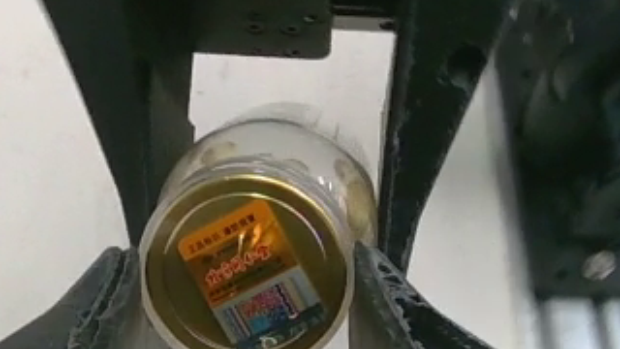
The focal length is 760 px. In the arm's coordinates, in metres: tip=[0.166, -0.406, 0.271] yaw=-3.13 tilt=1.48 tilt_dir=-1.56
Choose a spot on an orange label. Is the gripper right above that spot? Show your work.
Orange label: pixel (239, 282)
Where the gripper would land: (255, 268)
Gap right in the picture ≈ -0.002 m
Gap up in the picture ≈ -0.008 m
Picture right, in the arm's axes = (cos(yaw), sin(yaw)) = (cos(-3.13), sin(-3.13)) = (-1.000, -0.012)
Picture up, in the arm's axes = (-sin(yaw), cos(yaw)) = (0.012, -1.000)
Move = gap right × picture right + gap up × picture up = -0.002 × (-1.000, -0.012) + (-0.008) × (0.012, -1.000) = (0.002, 0.008) m
Target = tip + move = (0.166, -0.406) + (0.002, 0.008) = (0.168, -0.398) m
Length of the move = √(0.002² + 0.008²) = 0.008 m
Lined up (within 0.02 m)? 0.008 < 0.02, so yes
